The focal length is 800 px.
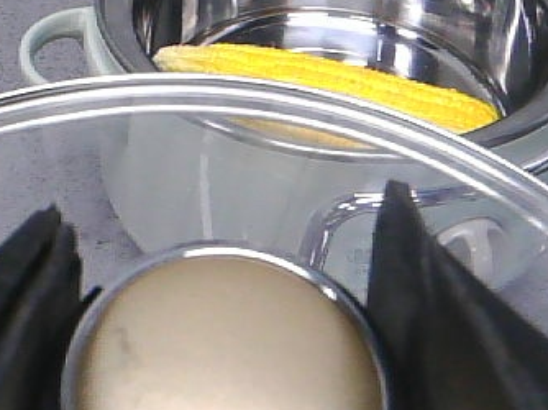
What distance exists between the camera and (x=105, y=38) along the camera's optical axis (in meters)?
0.33

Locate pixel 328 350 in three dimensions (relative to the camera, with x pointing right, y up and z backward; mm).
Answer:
(7, -18, -103)

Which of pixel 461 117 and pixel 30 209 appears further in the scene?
pixel 30 209

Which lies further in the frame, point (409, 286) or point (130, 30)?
point (130, 30)

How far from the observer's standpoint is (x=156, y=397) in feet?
0.32

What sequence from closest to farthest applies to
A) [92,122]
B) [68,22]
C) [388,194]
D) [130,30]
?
1. [388,194]
2. [92,122]
3. [130,30]
4. [68,22]

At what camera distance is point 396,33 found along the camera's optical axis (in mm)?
469

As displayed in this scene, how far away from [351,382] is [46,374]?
0.121 feet

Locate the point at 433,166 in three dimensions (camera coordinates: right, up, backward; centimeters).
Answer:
(4.0, 1.0, -20.5)

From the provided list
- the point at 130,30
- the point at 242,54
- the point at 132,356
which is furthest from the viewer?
the point at 242,54

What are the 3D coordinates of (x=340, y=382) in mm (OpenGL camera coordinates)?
(8, -21, -100)

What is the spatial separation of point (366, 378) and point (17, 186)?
1.205 feet

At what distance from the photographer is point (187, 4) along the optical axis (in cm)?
43.3

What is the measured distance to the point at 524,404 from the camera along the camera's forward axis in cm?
7.9

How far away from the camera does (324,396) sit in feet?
0.32

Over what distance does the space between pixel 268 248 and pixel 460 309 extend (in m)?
0.03

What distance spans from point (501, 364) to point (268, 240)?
154 millimetres

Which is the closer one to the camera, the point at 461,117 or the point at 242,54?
the point at 461,117

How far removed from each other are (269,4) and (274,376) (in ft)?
1.31

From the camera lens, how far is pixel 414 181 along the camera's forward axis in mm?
210

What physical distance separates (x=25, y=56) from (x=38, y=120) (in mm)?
171

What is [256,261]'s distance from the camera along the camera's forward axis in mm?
110

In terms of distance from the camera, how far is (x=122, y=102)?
19.4 centimetres
